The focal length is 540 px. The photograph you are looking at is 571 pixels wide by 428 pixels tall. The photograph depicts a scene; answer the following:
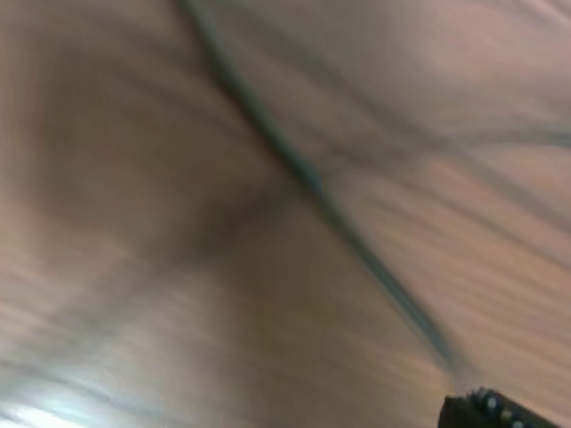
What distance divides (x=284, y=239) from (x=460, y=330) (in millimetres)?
80

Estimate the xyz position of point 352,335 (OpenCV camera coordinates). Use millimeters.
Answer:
(25, 46, 208)

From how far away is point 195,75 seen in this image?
0.649ft

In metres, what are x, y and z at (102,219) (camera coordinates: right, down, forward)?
(-0.065, 0.002, 0.185)

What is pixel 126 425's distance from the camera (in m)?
0.183

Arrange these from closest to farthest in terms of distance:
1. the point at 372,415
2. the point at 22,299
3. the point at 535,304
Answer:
the point at 22,299 < the point at 372,415 < the point at 535,304

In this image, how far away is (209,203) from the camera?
0.644 feet

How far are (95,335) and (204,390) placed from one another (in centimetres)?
4.4

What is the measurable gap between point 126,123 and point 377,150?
3.77 inches

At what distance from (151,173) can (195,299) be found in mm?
48

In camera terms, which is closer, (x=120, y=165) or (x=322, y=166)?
(x=120, y=165)

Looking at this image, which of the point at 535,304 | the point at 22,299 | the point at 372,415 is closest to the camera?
the point at 22,299

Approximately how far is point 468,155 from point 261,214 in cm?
8.8

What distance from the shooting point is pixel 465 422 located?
0.098 meters

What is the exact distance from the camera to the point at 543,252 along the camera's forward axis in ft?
0.761

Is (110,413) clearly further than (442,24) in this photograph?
No

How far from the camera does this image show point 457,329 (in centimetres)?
22.0

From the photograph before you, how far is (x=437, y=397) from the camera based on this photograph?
8.50 inches

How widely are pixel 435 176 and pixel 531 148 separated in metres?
0.044

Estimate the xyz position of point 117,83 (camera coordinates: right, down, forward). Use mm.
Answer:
(-61, -47, 190)

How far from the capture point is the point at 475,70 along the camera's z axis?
0.749 feet

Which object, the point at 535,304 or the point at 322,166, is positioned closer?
the point at 322,166

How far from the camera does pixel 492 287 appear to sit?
0.225 metres
